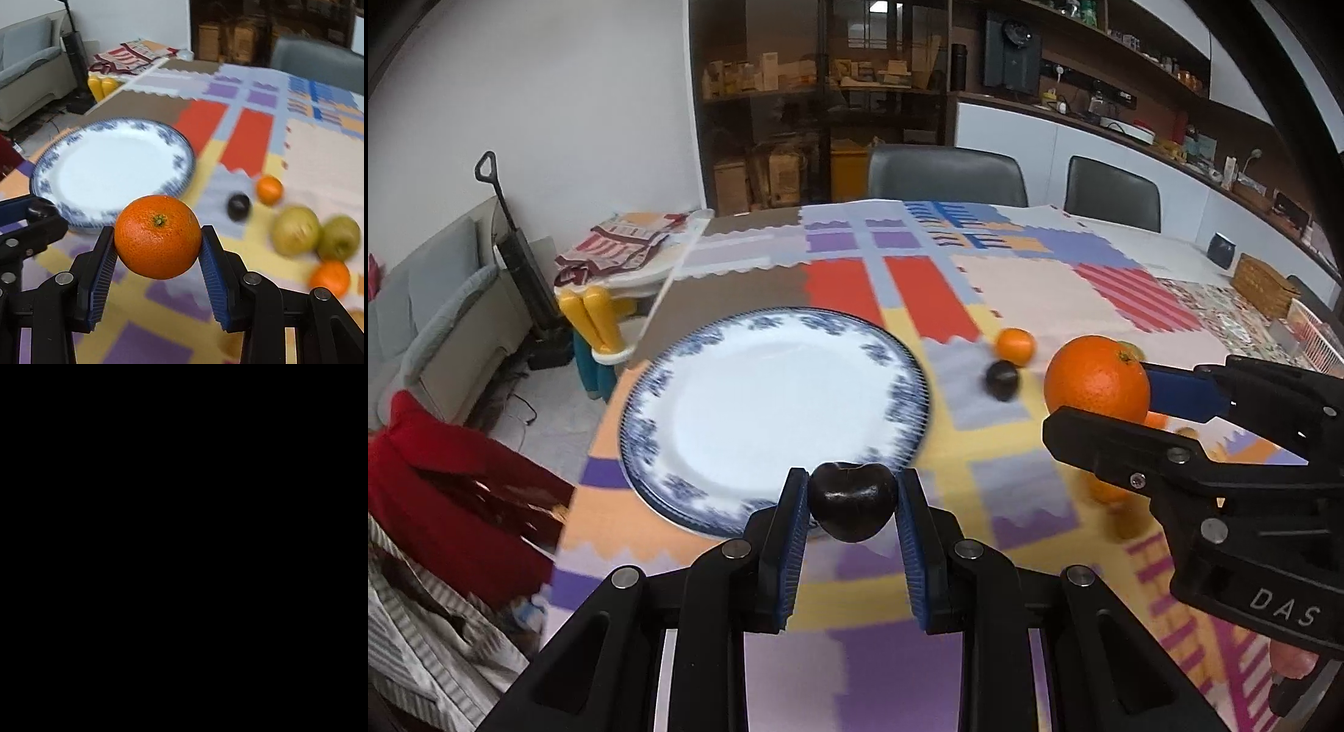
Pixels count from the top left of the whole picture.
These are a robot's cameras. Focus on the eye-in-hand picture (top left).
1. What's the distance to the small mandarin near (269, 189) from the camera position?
Approximately 24 centimeters.
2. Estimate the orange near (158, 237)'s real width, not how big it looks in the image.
Approximately 4 centimeters.
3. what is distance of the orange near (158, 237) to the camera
Approximately 10 centimeters.
